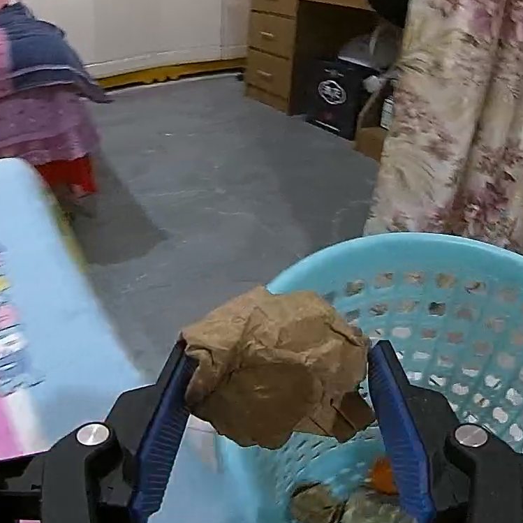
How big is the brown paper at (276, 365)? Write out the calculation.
Physical span ~ 4.2 cm
Opposite edges: (270, 293), (283, 444)
Span in pixels = sqrt((283 - 270)**2 + (444 - 293)**2) = 152 px
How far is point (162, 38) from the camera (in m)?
2.24
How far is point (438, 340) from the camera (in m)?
0.31
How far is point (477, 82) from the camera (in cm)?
55.6
